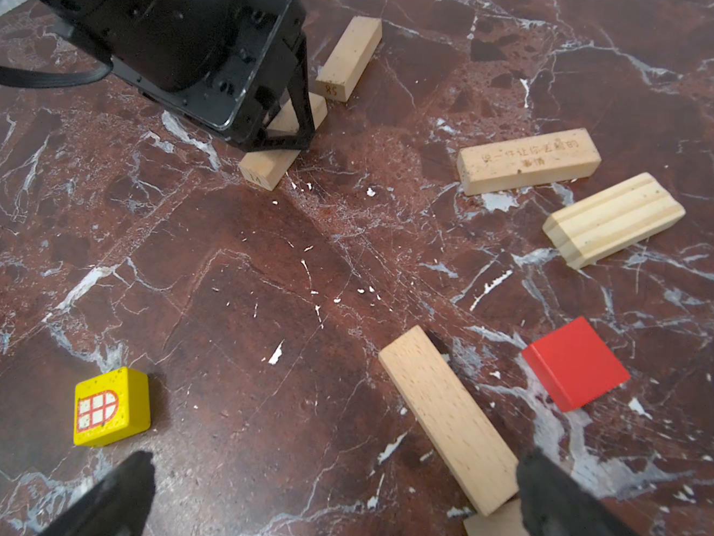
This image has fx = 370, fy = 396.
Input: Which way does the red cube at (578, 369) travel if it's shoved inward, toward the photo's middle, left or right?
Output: Left.
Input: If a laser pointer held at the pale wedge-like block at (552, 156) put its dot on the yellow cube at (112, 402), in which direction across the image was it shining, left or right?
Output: Left.
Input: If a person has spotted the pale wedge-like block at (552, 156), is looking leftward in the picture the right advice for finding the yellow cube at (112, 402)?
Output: Yes.
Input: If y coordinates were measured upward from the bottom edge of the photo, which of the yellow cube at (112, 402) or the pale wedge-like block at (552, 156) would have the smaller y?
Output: The yellow cube.
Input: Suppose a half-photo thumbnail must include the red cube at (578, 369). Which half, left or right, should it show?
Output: Right.
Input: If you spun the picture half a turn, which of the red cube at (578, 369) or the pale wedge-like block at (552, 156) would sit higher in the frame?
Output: The red cube.
